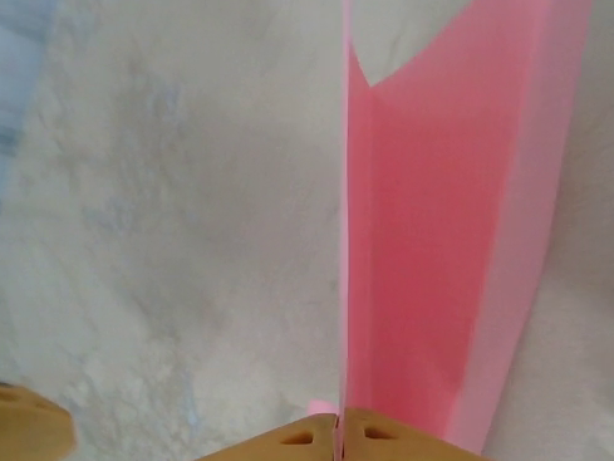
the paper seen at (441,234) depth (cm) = 17.5
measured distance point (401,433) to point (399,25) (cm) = 17.1
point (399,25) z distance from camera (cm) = 20.2
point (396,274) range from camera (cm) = 18.4
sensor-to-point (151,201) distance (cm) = 30.5
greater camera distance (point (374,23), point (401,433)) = point (374,23)
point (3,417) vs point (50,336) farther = point (50,336)
